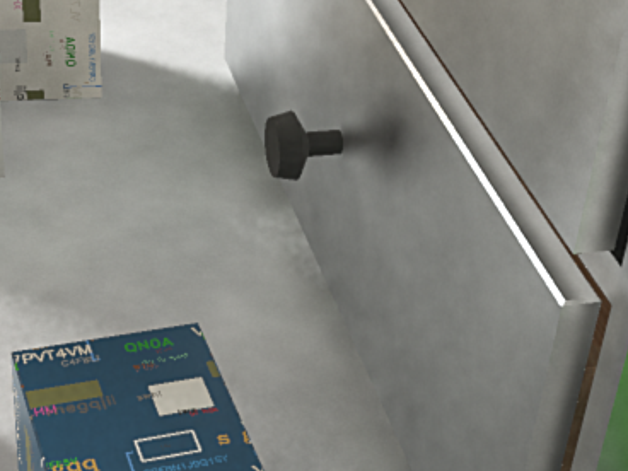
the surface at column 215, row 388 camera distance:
0.489 meters
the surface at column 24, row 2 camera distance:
0.740 meters
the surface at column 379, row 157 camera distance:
0.552 meters
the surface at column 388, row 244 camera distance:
0.552 meters
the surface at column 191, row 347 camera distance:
0.505 meters
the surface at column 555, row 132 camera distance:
0.402 meters
